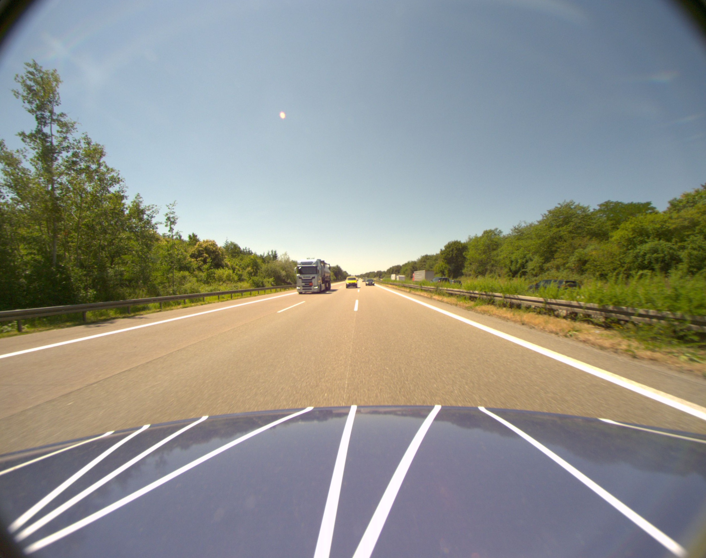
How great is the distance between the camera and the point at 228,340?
7.13 metres

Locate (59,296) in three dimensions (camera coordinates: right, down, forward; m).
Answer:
(-14.65, 0.75, 12.33)

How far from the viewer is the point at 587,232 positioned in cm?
3757

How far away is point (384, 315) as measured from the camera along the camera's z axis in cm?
1094

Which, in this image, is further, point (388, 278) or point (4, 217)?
point (388, 278)

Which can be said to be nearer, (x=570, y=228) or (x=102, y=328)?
(x=102, y=328)

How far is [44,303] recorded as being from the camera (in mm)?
11655

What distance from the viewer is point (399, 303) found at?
15.3 meters

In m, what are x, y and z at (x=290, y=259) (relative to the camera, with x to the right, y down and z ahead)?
(-13.04, -4.57, 50.71)

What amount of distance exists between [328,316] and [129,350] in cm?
665

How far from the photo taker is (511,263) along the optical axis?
4715 cm

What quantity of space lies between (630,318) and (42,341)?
15.9 meters

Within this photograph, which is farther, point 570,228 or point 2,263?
point 570,228

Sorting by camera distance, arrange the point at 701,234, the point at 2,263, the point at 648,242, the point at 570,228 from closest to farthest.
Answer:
the point at 2,263
the point at 701,234
the point at 648,242
the point at 570,228

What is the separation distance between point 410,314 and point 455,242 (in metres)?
69.8

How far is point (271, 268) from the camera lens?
151 ft

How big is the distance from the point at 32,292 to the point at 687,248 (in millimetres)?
46126

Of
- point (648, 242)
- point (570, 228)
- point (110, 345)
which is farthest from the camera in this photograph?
point (570, 228)

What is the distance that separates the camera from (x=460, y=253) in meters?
73.5

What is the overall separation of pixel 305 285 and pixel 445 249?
5935 centimetres

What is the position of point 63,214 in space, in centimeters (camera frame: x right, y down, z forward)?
(-1462, -337, 1246)

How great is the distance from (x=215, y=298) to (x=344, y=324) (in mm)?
18572

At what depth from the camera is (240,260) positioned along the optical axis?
58.4 m
